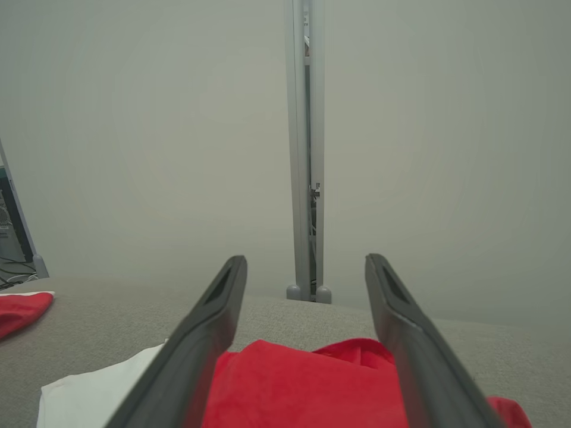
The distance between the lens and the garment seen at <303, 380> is 8.7 inches.
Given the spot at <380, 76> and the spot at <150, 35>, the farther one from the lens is the spot at <150, 35>.
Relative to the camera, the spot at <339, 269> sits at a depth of 26.9 inches.
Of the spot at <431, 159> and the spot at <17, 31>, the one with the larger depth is the spot at <17, 31>.
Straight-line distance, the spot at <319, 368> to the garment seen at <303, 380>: 0.7 inches.
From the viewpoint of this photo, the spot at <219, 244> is 30.1 inches away.
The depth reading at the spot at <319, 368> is 9.1 inches.
